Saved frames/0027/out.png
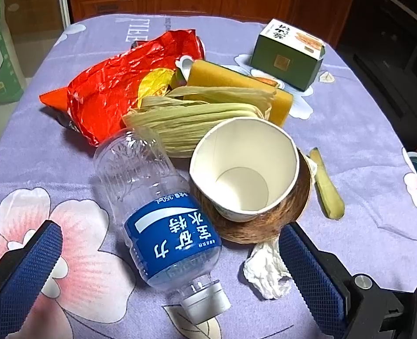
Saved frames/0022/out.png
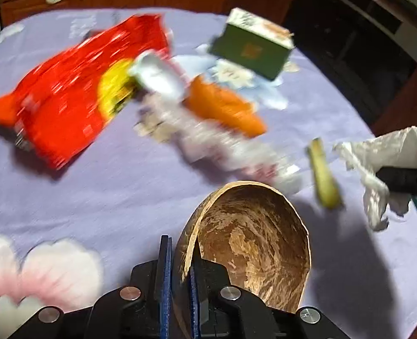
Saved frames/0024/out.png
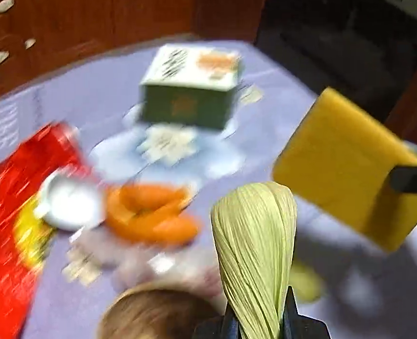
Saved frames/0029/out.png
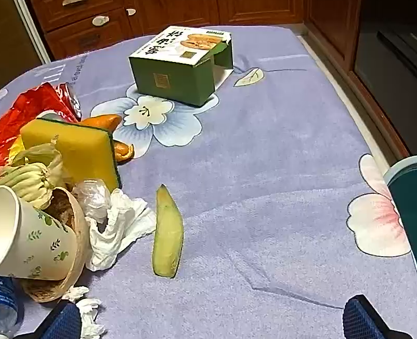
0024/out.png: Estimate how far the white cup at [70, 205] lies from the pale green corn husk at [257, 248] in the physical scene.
The distance separating the pale green corn husk at [257, 248] and the white cup at [70, 205] is roughly 21.1 cm.

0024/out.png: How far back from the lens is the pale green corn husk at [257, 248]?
The pale green corn husk at [257, 248] lies at roughly 9.6 cm from the camera.

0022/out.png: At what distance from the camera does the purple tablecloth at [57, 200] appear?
The depth of the purple tablecloth at [57, 200] is 17.0 cm.

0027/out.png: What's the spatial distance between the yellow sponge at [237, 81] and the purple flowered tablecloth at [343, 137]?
The yellow sponge at [237, 81] and the purple flowered tablecloth at [343, 137] are 18.9 cm apart.

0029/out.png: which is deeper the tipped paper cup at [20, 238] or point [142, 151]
For the tipped paper cup at [20, 238] versus point [142, 151], the deeper object is point [142, 151].

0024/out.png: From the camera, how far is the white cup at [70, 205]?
Relative to the camera, the white cup at [70, 205] sits at a depth of 25.0 cm.

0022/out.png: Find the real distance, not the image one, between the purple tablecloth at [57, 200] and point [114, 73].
The vector from the purple tablecloth at [57, 200] to point [114, 73] has a length of 13.6 cm.

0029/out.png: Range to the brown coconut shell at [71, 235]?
The camera sees the brown coconut shell at [71, 235] at a depth of 24.1 cm.

